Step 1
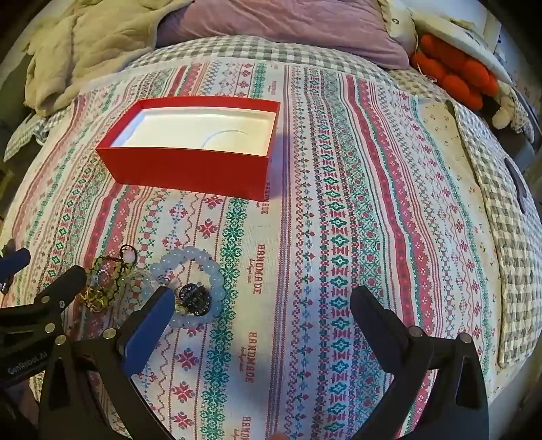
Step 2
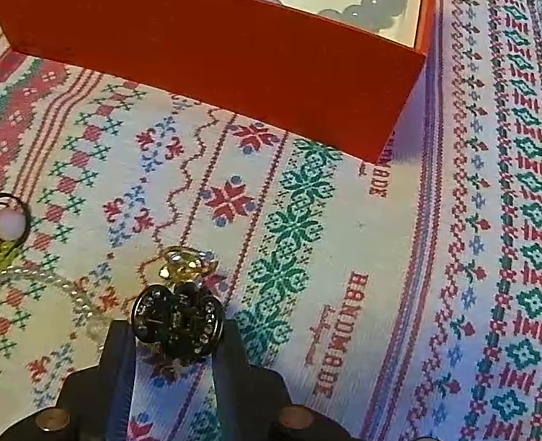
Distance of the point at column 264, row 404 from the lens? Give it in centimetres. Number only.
9.0

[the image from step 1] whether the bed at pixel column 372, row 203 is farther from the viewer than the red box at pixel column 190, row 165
Yep.

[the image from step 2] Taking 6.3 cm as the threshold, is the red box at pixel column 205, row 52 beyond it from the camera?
Yep.

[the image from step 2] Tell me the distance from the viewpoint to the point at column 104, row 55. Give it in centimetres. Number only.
16.3

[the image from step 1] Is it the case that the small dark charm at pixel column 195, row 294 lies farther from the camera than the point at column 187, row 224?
Nope.

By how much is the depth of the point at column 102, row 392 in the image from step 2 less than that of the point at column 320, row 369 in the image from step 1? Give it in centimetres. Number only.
4.8

